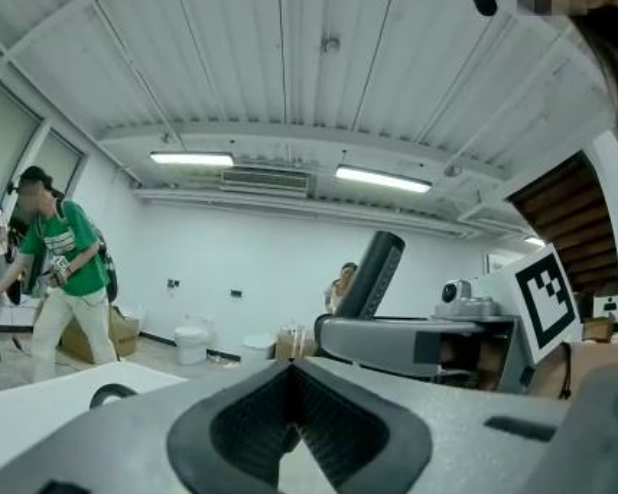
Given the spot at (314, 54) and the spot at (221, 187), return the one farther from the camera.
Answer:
spot at (221, 187)
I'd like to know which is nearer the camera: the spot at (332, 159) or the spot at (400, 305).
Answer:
spot at (332, 159)
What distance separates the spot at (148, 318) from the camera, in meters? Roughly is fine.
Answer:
3.1
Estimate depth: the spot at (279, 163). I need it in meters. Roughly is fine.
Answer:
2.9
